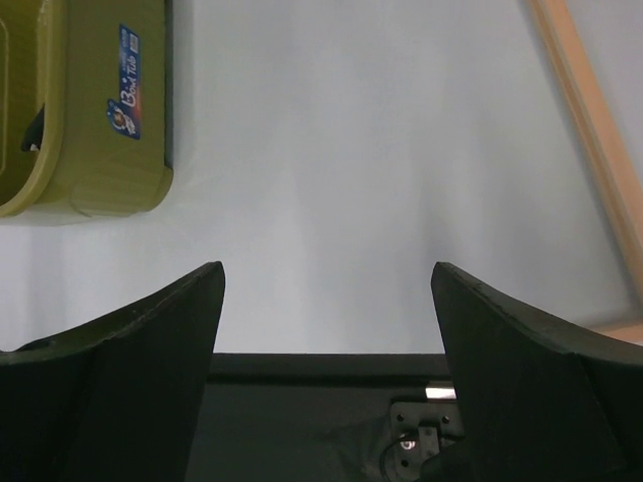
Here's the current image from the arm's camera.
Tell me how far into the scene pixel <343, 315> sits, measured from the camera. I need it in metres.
around 0.392 metres

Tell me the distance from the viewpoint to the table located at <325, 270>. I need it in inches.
around 15.9 inches

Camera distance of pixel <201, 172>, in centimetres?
around 47.5 centimetres

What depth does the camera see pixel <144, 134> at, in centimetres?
around 45.1 centimetres

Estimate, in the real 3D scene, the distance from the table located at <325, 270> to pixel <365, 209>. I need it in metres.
around 0.073 metres

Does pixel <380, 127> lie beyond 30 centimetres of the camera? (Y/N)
Y

